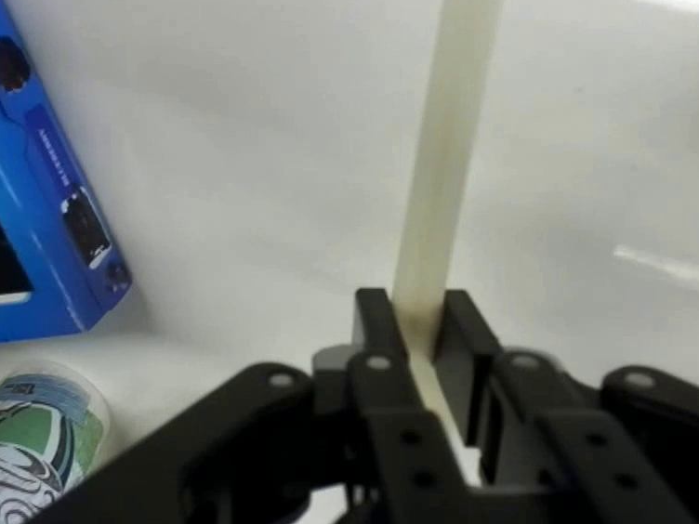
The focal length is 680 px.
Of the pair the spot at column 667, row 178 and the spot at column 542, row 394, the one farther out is the spot at column 667, row 178.
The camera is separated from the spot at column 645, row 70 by 0.21 m.
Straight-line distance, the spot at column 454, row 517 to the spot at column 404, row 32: 0.17 m.
